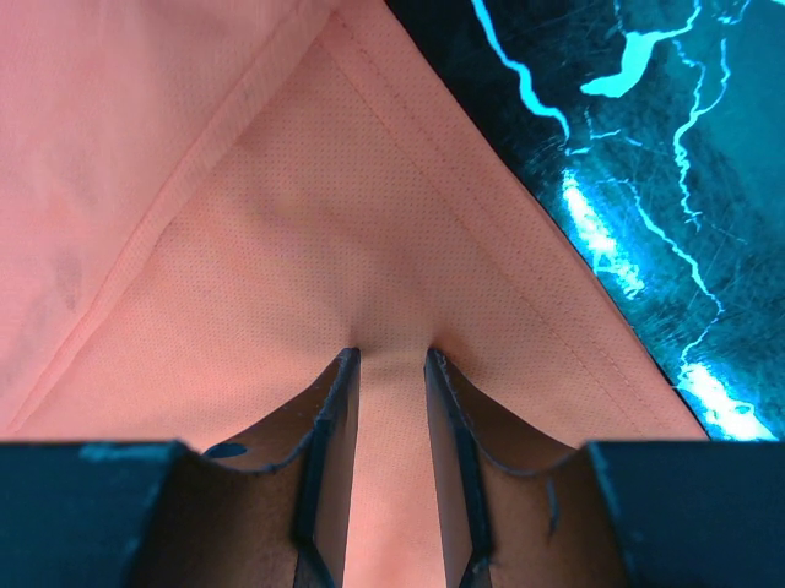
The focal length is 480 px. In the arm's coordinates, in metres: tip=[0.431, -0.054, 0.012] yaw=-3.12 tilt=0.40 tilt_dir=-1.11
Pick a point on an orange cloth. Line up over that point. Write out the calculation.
Orange cloth: at (249, 189)
Going straight down, the gripper lands at: (393, 355)
Offset right in the picture ≈ -0.038 m
Offset up in the picture ≈ 0.053 m
Picture right, in the arm's axes = (cos(yaw), sin(yaw)) = (cos(-3.12), sin(-3.12)) = (-1.000, -0.022)
Picture up, in the arm's axes = (-sin(yaw), cos(yaw)) = (0.022, -1.000)
Move = offset right × picture right + offset up × picture up = -0.038 × (-1.000, -0.022) + 0.053 × (0.022, -1.000) = (0.039, -0.052) m
New position = tip + move = (0.431, -0.054) + (0.039, -0.052) = (0.470, -0.106) m
Distance to move = √(0.039² + (-0.052)²) = 0.065 m
Lined up to begin with (within 0.02 m)? 0.065 ≥ 0.02, so no
